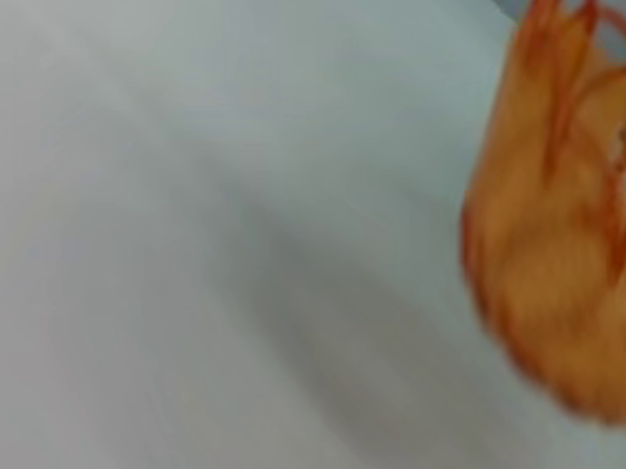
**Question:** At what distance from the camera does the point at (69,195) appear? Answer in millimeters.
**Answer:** 395 millimeters

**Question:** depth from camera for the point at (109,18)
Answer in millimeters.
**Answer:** 494 millimeters

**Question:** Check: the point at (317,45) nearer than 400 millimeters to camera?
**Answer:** nope

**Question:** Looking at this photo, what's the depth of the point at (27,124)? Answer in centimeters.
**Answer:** 41.1 centimeters

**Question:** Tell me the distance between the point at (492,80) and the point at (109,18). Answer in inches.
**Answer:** 10.1 inches

